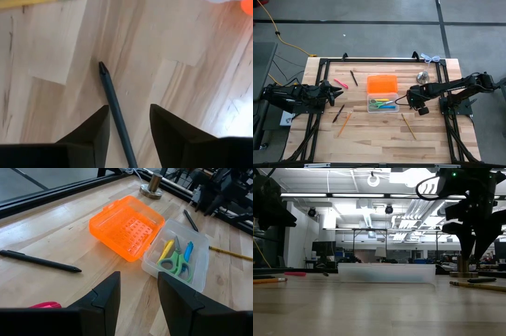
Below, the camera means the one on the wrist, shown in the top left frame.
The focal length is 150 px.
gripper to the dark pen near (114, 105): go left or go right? left
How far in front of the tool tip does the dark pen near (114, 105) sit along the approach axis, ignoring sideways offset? 0.046 m
